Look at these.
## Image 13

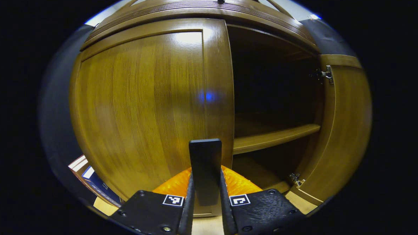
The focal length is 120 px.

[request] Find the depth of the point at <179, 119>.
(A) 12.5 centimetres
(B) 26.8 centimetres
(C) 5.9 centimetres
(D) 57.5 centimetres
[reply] A
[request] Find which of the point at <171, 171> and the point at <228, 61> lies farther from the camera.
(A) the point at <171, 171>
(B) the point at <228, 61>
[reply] A
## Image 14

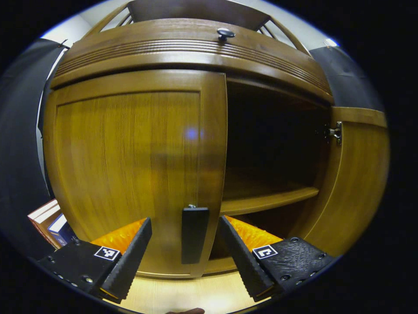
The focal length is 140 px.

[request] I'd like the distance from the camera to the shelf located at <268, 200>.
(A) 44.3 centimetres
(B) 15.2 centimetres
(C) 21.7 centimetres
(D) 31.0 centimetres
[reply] C
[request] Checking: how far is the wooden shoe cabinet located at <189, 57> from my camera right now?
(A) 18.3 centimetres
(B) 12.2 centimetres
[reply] B
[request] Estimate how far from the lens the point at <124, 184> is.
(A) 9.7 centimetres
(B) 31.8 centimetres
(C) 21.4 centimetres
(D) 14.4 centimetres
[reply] D
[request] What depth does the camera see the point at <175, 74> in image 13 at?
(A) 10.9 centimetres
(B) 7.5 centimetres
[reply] A
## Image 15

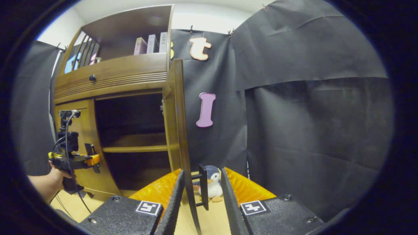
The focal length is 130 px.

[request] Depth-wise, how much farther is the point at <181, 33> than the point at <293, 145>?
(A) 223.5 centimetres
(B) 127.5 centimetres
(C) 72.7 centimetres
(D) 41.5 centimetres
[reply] D
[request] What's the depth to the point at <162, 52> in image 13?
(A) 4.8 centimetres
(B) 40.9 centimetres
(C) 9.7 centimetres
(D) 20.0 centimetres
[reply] C
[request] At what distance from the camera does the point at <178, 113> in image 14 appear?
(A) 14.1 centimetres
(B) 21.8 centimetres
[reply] A
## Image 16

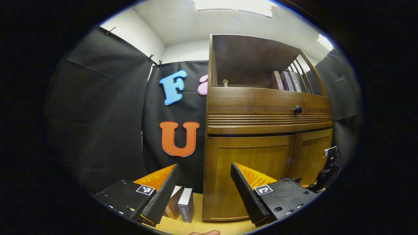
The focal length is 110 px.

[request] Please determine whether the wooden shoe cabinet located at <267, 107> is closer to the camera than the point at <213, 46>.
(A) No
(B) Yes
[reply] B
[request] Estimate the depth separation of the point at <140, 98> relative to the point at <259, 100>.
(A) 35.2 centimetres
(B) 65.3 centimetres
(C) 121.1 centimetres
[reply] A
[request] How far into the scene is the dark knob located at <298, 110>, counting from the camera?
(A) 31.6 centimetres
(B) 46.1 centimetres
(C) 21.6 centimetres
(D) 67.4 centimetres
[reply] C
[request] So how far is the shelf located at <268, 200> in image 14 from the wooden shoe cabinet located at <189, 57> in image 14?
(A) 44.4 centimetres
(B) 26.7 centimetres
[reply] B
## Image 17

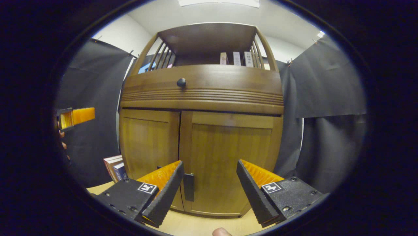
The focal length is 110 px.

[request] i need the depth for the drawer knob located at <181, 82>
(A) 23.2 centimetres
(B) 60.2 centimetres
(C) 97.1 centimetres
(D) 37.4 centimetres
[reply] A
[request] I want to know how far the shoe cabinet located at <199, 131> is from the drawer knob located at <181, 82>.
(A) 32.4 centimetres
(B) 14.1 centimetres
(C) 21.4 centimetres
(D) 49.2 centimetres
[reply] B
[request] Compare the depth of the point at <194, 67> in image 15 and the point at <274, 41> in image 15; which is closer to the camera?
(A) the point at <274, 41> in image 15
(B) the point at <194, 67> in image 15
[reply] A
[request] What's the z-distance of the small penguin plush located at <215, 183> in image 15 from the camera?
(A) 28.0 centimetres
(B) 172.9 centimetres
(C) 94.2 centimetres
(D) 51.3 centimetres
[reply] D
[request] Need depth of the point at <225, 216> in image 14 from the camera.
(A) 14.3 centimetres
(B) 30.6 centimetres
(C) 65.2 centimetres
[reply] A
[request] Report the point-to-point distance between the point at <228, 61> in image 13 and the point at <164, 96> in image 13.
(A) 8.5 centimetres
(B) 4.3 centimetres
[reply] A
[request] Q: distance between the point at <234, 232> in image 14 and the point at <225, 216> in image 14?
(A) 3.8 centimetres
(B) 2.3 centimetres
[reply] A
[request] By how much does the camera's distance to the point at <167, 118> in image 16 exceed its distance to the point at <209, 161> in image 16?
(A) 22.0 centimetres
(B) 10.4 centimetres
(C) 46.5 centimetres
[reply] C
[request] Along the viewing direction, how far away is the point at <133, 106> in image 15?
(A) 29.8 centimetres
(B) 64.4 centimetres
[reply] B
